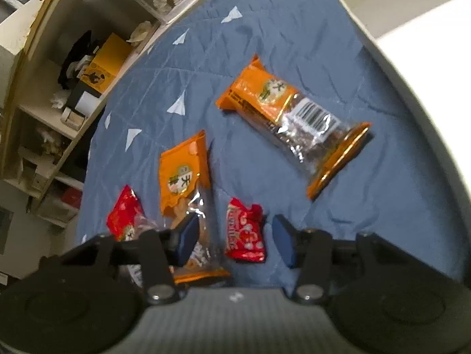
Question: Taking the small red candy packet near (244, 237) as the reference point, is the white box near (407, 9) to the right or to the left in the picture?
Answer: right

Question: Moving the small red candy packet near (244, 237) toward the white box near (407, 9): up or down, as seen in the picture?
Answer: up

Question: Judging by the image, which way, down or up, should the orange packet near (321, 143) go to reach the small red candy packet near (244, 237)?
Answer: down

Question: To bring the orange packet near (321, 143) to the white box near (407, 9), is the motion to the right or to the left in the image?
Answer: right

